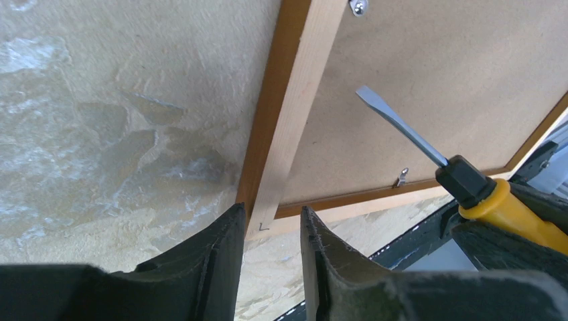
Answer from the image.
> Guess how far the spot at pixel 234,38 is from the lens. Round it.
11 centimetres
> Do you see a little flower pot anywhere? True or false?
false
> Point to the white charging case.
I don't see the white charging case anywhere in the frame.
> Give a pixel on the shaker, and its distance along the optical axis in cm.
This photo doesn't show any shaker.
